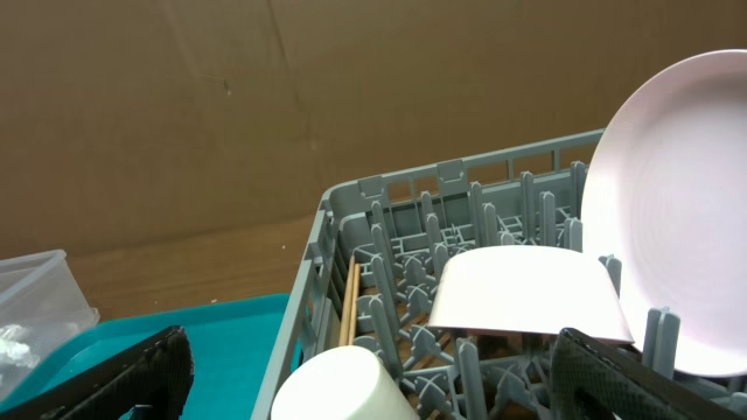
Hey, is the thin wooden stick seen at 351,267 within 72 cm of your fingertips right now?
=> Yes.
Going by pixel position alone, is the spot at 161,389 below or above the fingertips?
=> Below.
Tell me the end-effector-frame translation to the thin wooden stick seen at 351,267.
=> 2.2 cm left; 16.4 cm down; 28.6 cm forward.
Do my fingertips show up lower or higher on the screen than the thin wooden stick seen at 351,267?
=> Lower.
